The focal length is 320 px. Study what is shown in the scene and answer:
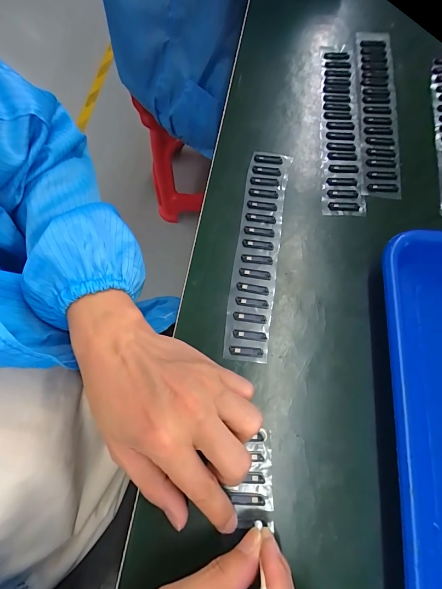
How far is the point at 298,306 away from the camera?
268mm

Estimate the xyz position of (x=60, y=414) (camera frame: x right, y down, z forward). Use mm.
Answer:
(-128, 96, 257)

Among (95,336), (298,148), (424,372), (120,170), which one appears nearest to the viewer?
(95,336)

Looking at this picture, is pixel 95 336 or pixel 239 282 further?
pixel 239 282

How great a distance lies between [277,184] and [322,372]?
0.177 m

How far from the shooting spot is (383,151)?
1.036 feet

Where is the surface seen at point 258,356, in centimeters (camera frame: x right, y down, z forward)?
(2.9, 4.9, 25.5)

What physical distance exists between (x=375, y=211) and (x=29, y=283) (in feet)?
0.970

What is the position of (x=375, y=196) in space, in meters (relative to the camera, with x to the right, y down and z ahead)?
(0.145, -0.092, 0.302)

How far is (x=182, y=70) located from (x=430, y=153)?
0.547 metres

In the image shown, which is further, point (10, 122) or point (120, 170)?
point (120, 170)

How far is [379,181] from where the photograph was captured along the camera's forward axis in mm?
305

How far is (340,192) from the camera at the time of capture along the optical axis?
0.304 meters

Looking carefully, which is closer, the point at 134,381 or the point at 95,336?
the point at 134,381

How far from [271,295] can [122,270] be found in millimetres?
124

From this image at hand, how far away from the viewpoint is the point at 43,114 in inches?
9.60

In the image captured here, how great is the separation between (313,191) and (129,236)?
0.174m

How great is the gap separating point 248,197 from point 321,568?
290 mm

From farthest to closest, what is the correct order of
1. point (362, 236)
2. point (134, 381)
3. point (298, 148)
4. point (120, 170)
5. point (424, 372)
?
point (120, 170) > point (298, 148) > point (362, 236) > point (424, 372) > point (134, 381)

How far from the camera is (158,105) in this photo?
73.0 cm

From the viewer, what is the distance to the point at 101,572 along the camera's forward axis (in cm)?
37.6

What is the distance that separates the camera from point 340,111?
336mm

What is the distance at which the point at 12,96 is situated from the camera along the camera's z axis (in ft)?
0.780
